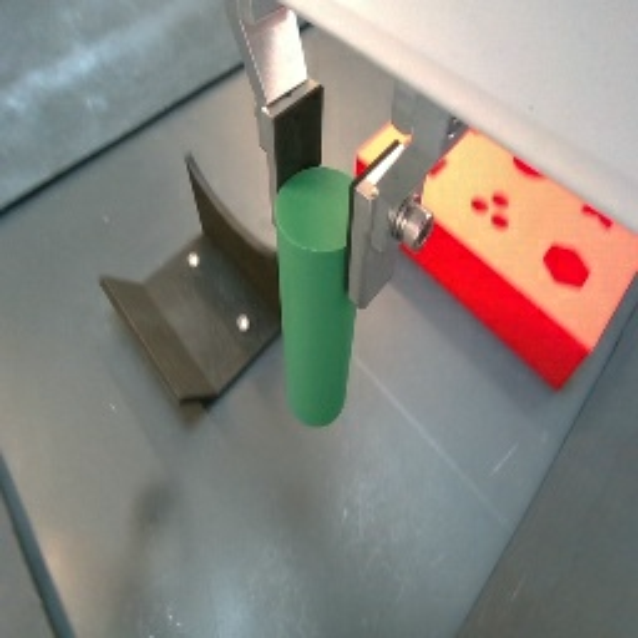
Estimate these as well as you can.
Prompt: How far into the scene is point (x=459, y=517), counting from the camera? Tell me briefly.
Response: Point (x=459, y=517) has a depth from the camera of 27.5 cm.

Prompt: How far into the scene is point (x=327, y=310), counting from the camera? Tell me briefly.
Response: Point (x=327, y=310) has a depth from the camera of 14.8 cm.

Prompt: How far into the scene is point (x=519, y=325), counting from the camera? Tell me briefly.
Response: Point (x=519, y=325) has a depth from the camera of 31.5 cm.

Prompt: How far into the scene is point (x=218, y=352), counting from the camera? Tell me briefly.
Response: Point (x=218, y=352) has a depth from the camera of 32.8 cm.

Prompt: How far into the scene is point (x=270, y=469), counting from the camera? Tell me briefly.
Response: Point (x=270, y=469) has a depth from the camera of 29.2 cm.

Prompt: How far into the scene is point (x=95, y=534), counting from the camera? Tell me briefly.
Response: Point (x=95, y=534) has a depth from the camera of 27.3 cm.

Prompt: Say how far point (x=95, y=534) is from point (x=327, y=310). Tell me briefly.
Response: The direct distance between point (x=95, y=534) and point (x=327, y=310) works out to 23.3 cm.

